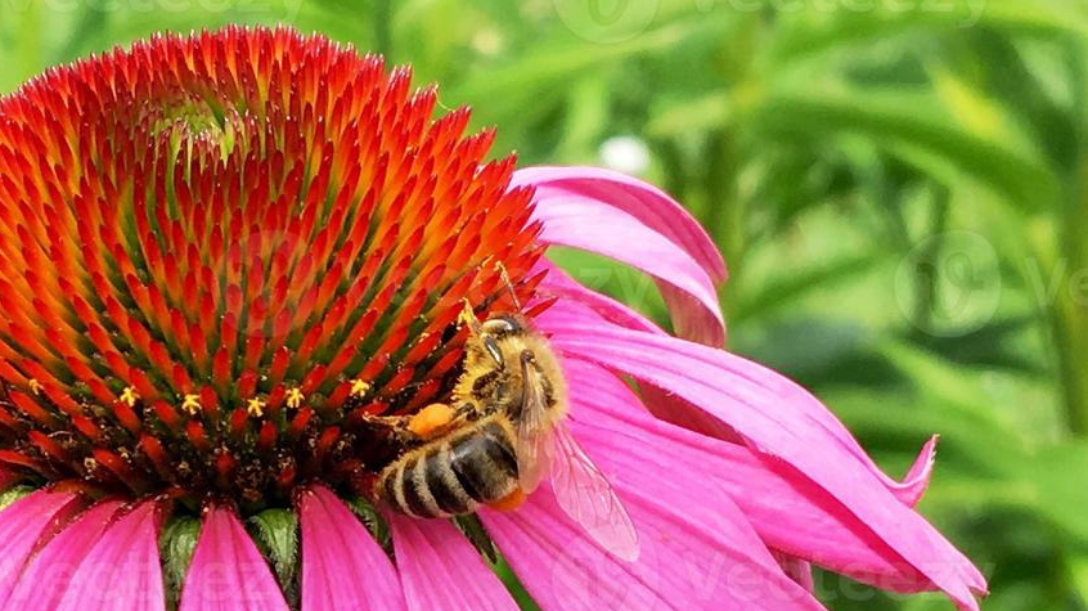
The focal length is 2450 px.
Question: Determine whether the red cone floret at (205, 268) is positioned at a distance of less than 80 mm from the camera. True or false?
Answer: false

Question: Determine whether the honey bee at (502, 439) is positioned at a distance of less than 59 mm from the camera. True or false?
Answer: false

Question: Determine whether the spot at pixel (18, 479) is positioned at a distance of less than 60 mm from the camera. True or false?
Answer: false

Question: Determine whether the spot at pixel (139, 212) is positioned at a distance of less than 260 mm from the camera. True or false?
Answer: true

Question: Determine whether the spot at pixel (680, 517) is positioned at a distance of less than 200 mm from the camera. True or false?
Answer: true

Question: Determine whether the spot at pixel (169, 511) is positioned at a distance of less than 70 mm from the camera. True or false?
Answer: false

